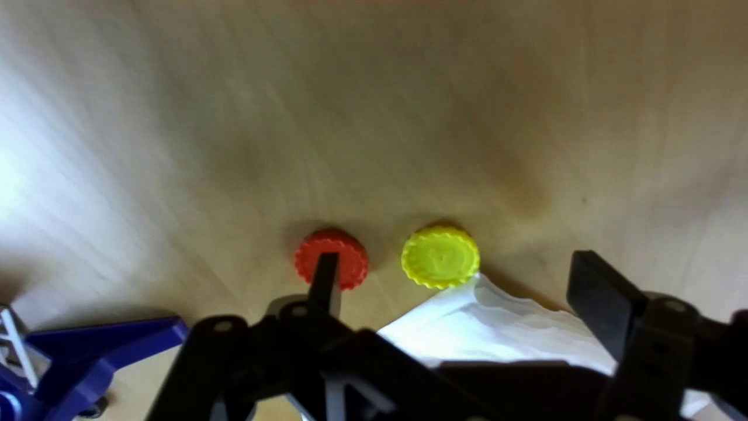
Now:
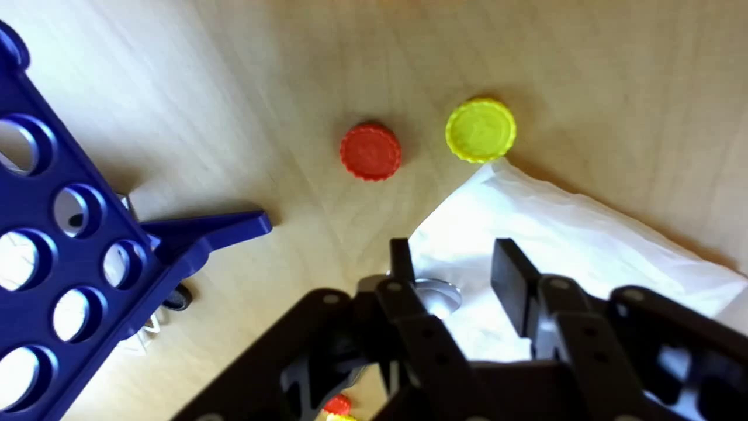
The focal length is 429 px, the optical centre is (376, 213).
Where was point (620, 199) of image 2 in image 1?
hidden
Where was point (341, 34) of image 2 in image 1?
[247, 139]
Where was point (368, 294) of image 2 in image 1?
on the gripper
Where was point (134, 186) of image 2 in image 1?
[16, 295]
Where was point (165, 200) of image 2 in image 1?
[57, 309]
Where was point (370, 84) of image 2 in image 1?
[288, 191]
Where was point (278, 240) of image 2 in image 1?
hidden
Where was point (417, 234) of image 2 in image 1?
hidden
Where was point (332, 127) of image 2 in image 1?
[249, 234]
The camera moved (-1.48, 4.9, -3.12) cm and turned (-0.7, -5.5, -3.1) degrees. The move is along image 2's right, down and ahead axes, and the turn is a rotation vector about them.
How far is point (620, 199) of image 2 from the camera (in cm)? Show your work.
In image 1: hidden, so can't triangulate
Depth by eye ≈ 21.6 cm
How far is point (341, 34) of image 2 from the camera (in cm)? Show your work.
In image 1: (247, 139)
Lens distortion: small
Corrected for the turn = (247, 139) rotated by (0.7, 5.5, 3.1) degrees = (295, 130)
Shift in y = 130 − 34 = 96 px
Pixels from centre = 130 − 213 = -83 px
Depth = (focal length × move down − pixels from centre × move ahead) ÷ shift = (429 × 4.9 − (-83) × (-3.12)) ÷ 96 = (2102.1 − 258.96) ÷ 96 = 1843.14 ÷ 96 = 19.2 cm
